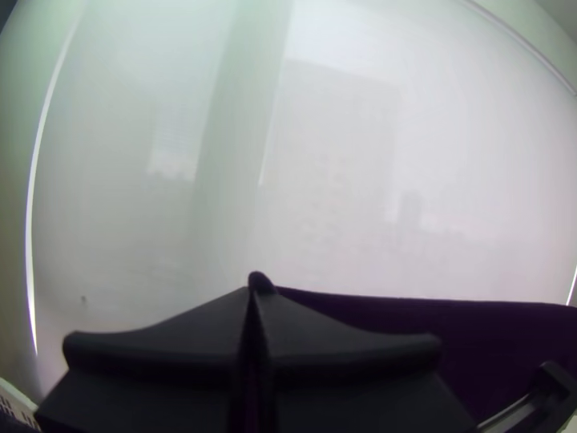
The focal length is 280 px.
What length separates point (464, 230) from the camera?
557 mm

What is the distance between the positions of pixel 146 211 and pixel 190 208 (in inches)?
3.88

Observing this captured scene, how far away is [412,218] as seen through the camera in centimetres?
54.8

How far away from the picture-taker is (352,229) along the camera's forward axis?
542 mm

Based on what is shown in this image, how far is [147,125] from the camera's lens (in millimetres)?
507

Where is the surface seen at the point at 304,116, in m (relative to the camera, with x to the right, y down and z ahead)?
(0.036, -0.197, 0.524)

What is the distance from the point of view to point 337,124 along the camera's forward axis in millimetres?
528

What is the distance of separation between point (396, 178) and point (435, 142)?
13.7 centimetres

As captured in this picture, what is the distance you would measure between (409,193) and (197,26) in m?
0.595

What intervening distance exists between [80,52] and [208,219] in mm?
593

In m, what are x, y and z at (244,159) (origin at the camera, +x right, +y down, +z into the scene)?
(-0.083, -0.111, 0.522)

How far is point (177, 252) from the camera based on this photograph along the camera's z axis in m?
0.524

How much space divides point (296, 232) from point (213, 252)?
167 mm

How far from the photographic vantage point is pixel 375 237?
0.545 meters

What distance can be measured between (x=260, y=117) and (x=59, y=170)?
50.7 centimetres

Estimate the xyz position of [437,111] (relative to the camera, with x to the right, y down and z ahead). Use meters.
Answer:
(0.351, -0.239, 0.538)

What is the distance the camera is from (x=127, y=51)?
492mm

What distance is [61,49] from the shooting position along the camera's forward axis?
474mm
